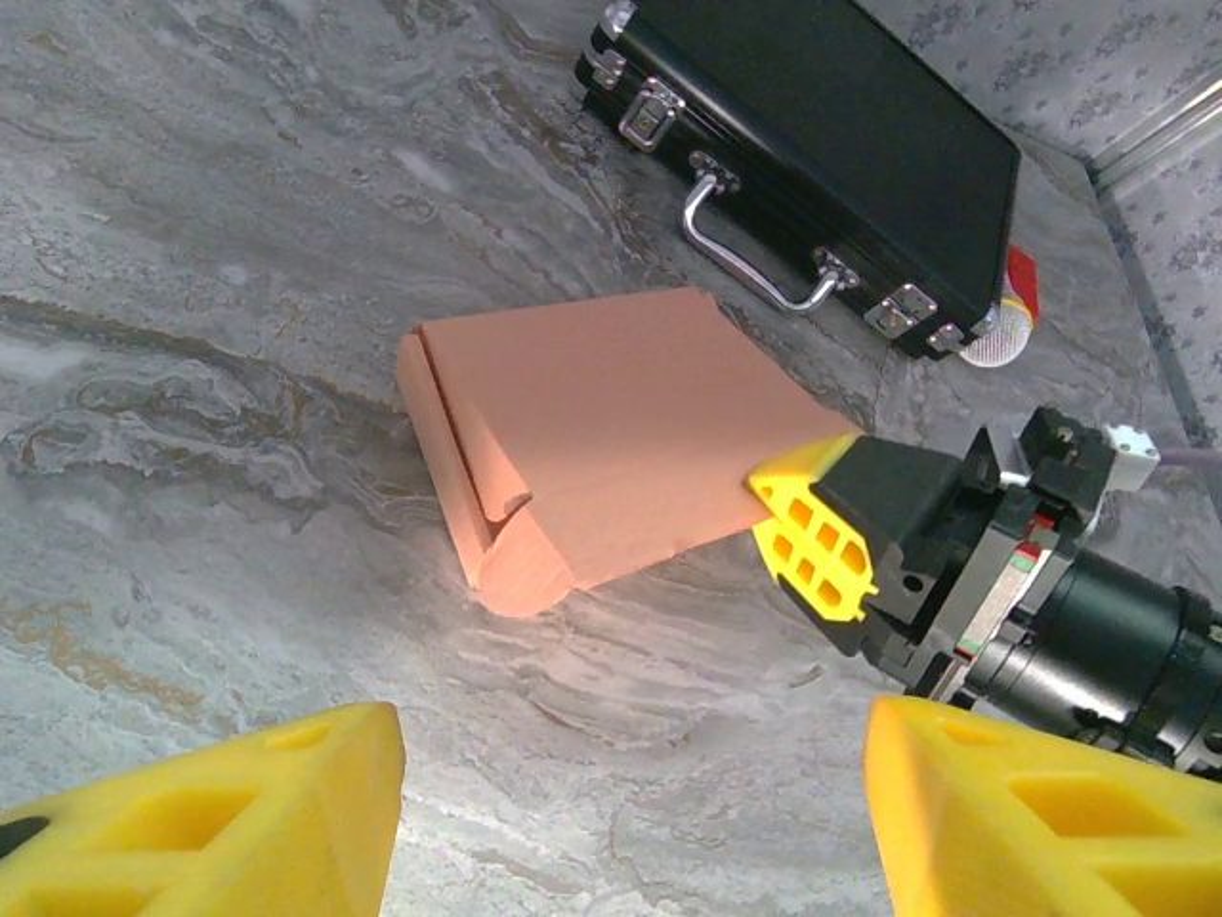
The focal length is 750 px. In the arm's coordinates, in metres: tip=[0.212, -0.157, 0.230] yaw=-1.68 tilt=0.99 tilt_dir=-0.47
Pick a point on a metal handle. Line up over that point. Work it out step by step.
Metal handle: at (833, 276)
Going straight down, the gripper lands at: (343, 792)
Gap right in the picture ≈ 0.233 m
Gap up in the picture ≈ 0.291 m
Picture right, in the arm's axes = (cos(yaw), sin(yaw)) = (cos(-1.68), sin(-1.68)) = (-0.109, -0.994)
Picture up, in the arm's axes = (-sin(yaw), cos(yaw)) = (0.994, -0.109)
Move = gap right * picture right + gap up * picture up = 0.233 * (-0.109, -0.994) + 0.291 * (0.994, -0.109) = (0.264, -0.263) m
New position = tip + move = (0.212, -0.157) + (0.264, -0.263) = (0.476, -0.420) m
Length of the move = sqrt(0.264^2 + (-0.263)^2) = 0.373 m
Lined up before the move (within 0.02 m)? 0.373 >= 0.02, so no
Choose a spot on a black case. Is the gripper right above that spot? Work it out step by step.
Black case: at (799, 115)
Going straight down, the gripper lands at: (343, 792)
Gap right in the picture ≈ 0.188 m
Gap up in the picture ≈ 0.369 m
Picture right, in the arm's axes = (cos(yaw), sin(yaw)) = (cos(-1.68), sin(-1.68)) = (-0.109, -0.994)
Picture up, in the arm's axes = (-sin(yaw), cos(yaw)) = (0.994, -0.109)
Move = gap right * picture right + gap up * picture up = 0.188 * (-0.109, -0.994) + 0.369 * (0.994, -0.109) = (0.346, -0.227) m
New position = tip + move = (0.212, -0.157) + (0.346, -0.227) = (0.558, -0.384) m
Length of the move = sqrt(0.346^2 + (-0.227)^2) = 0.414 m
Lined up (within 0.02 m)? 0.414 >= 0.02, so no
